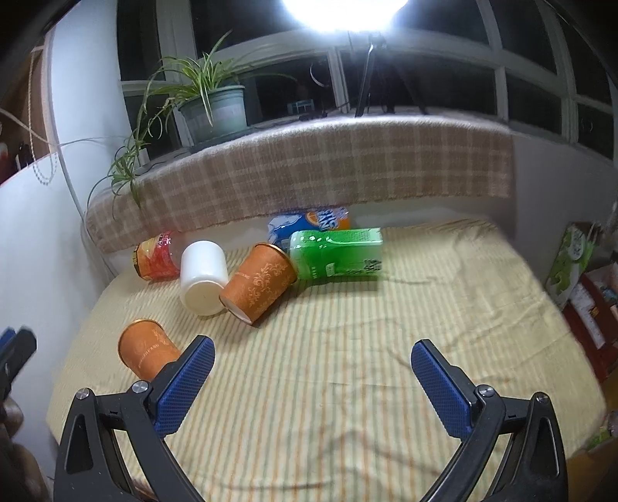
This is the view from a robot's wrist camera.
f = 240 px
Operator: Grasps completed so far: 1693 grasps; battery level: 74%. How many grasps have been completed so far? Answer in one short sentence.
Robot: So far, 1693 grasps have been completed.
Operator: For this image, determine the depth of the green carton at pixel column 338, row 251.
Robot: The green carton at pixel column 338, row 251 lies at roughly 29.2 centimeters from the camera.
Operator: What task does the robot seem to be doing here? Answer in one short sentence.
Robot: It seems to be getting ready to pick up or sort objects such as cups and packets.
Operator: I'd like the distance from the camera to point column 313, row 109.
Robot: The range from the camera to point column 313, row 109 is 92.4 centimeters.
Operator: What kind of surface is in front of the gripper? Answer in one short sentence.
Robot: It is a flat surface covered with a striped, cream-coloured cloth.
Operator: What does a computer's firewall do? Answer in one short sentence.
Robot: A firewall monitors network traffic and blocks connections that its rules don't allow.
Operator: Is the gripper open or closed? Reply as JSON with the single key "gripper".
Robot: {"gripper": "open"}
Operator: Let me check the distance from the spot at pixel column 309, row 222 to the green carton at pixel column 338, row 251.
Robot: From the spot at pixel column 309, row 222 to the green carton at pixel column 338, row 251 it is 8.4 centimeters.
